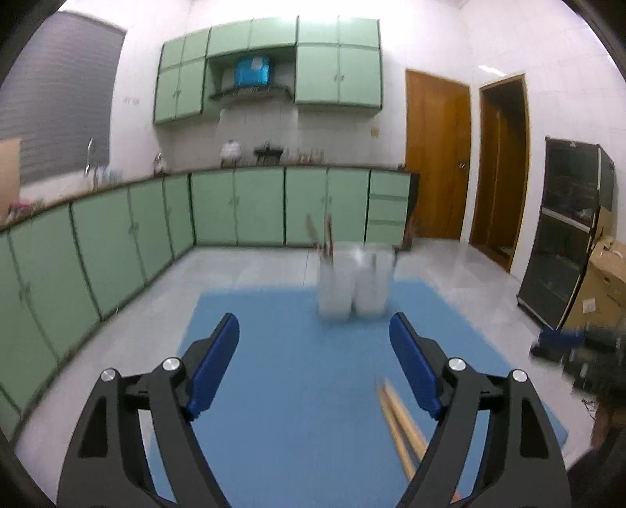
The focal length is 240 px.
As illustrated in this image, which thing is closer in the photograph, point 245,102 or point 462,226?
point 245,102

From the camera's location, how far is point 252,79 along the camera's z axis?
1.86m

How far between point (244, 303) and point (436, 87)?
9.991ft

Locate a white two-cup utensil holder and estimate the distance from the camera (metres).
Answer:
[354, 283], 0.450 metres

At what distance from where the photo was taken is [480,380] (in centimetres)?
5.9

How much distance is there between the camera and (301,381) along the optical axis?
0.32 metres

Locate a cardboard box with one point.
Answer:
(603, 285)

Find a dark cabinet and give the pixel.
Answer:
(567, 242)

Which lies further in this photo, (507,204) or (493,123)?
(507,204)

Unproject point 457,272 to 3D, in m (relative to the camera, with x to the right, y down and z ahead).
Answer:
(1.253, 0.147, 1.832)

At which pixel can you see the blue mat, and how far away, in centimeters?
(297, 352), 37.7 centimeters

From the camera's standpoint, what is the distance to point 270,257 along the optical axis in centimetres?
206.7

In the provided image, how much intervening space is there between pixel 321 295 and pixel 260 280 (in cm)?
128.1

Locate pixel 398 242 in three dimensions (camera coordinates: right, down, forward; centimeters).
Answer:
(80.4, -12.8, 220.5)

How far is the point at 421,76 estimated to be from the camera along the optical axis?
1997 millimetres

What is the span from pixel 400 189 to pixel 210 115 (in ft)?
6.84

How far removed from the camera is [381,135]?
2.32m

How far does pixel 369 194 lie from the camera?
6.705 ft

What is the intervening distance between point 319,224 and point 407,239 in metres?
0.85

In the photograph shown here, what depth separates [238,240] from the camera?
2.25 m

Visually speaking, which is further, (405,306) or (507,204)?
(507,204)
